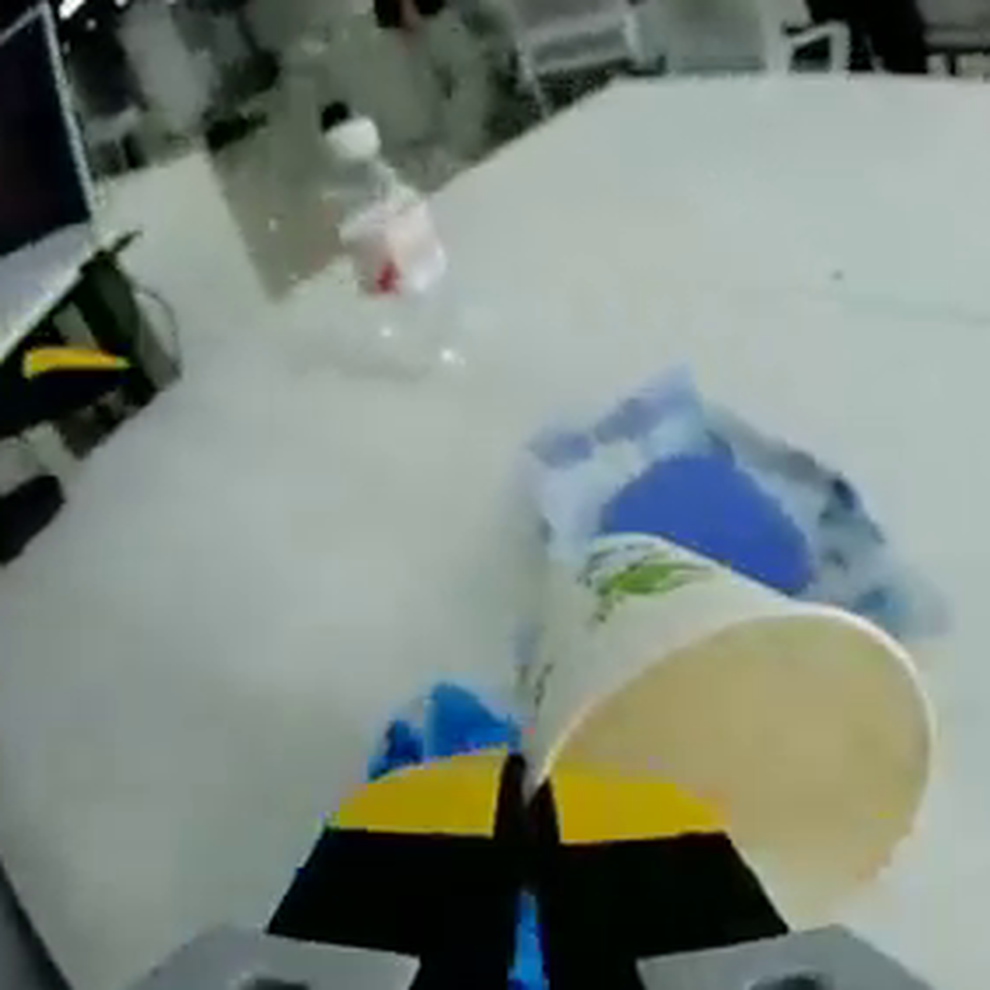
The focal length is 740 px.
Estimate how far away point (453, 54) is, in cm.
366.7
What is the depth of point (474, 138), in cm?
391.2
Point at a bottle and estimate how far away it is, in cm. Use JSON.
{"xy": [386, 229], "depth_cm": 44.6}
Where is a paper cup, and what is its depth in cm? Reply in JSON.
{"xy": [729, 690], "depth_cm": 10.1}
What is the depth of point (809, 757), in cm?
10.4
